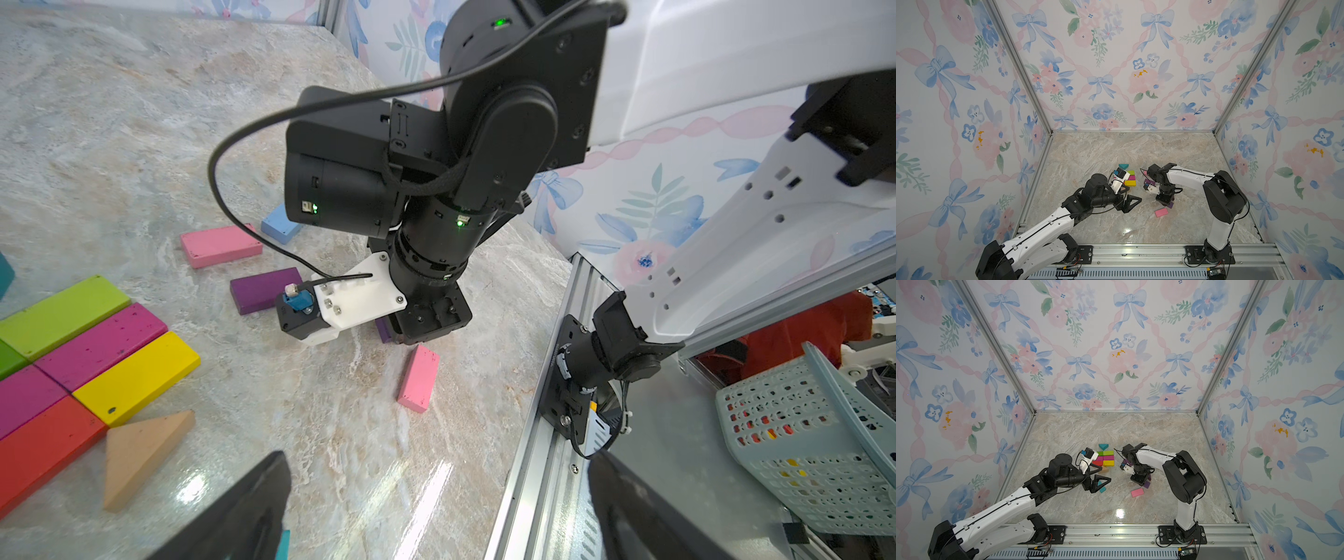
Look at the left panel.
how much distance between gripper fingers and the tan wedge near column 140, row 447
(Unit: cm)
21.0
